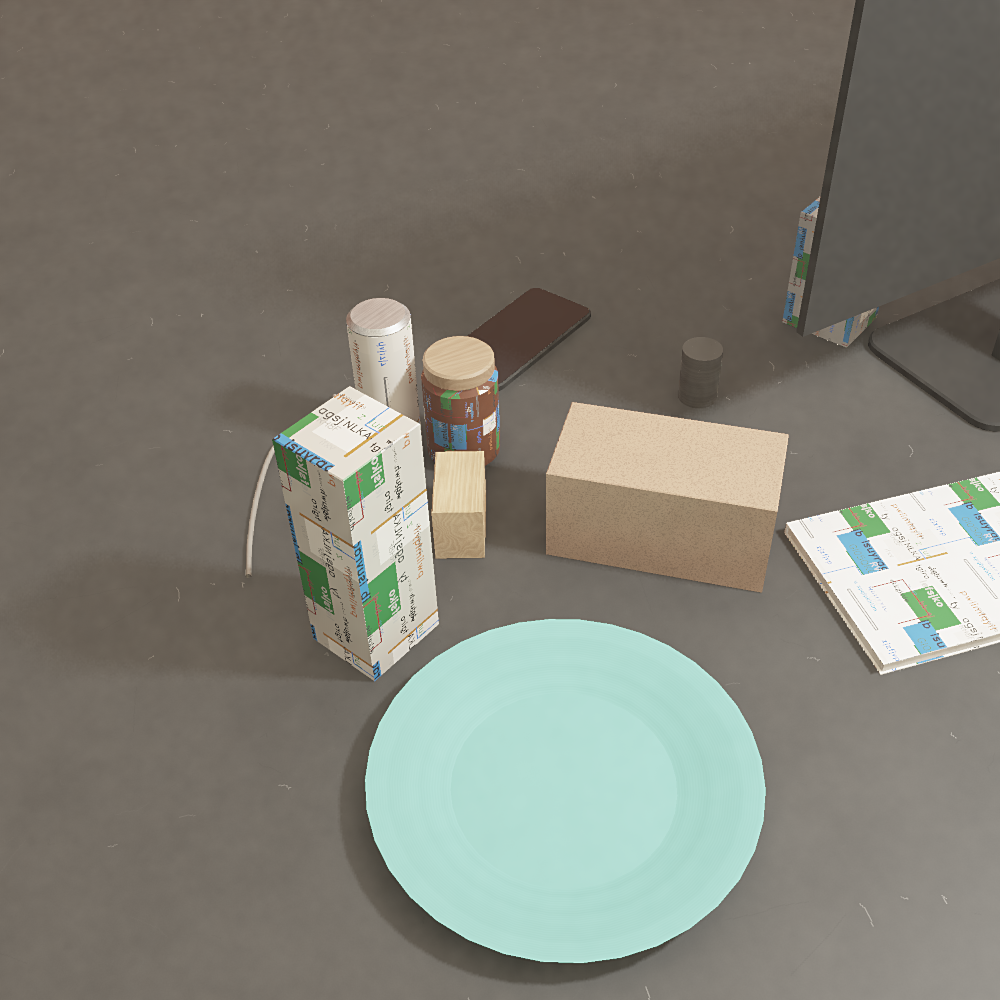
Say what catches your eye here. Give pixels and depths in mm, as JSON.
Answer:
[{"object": "box", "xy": [360, 528], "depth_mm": 760}, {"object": "can", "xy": [384, 354], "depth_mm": 964}]

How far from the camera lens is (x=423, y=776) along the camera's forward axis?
2.588ft

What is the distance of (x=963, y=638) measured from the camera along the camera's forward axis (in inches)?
33.85

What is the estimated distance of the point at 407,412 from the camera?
101.5cm

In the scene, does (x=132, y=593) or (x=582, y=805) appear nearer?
(x=582, y=805)

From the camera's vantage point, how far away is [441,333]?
1.18m

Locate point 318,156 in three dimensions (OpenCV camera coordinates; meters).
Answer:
(-0.224, -0.424, 1.454)

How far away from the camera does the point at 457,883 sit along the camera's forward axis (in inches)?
28.69

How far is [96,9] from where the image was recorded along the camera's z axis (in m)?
1.82

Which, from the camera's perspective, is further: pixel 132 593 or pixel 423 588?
pixel 132 593

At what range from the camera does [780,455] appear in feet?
2.94

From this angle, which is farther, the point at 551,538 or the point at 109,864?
the point at 551,538

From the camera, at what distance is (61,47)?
5.640ft

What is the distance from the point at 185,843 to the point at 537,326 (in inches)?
24.06

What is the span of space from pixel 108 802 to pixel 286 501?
0.23m

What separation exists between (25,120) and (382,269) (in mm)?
626

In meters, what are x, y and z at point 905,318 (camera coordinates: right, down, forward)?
(0.398, -0.178, 1.156)

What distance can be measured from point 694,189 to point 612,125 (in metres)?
0.19
